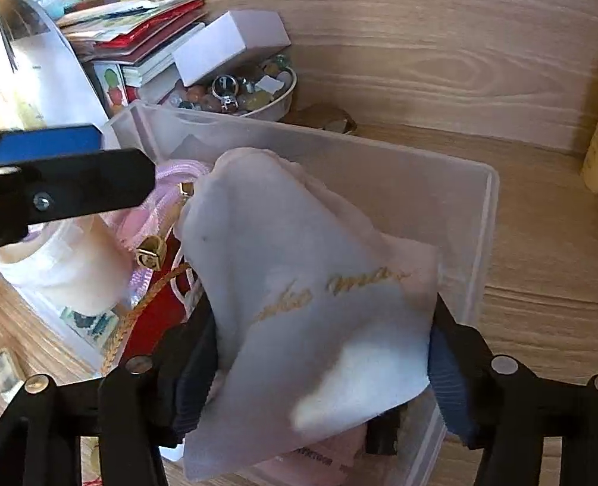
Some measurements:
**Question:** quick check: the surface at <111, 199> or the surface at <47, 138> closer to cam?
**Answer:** The surface at <111, 199>, it seems.

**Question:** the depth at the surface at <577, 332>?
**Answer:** Estimated at 0.165 metres.

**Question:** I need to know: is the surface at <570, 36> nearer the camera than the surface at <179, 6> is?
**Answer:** Yes.

